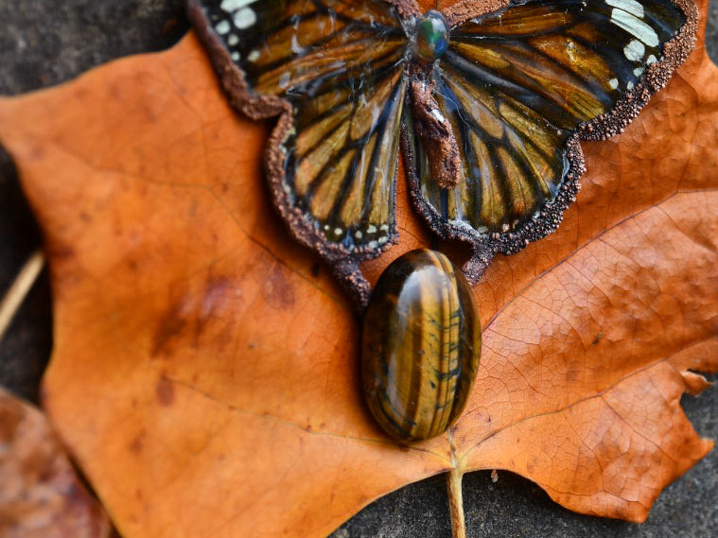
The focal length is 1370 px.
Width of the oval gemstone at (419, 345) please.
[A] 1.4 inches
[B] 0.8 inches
B

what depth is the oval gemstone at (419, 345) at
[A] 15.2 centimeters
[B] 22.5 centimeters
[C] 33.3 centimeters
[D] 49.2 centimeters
B

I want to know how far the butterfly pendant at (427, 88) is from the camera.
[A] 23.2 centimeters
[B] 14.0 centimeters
A

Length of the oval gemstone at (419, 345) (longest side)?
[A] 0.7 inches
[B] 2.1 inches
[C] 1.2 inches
C

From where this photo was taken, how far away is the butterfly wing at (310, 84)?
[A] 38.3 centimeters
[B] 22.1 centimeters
B

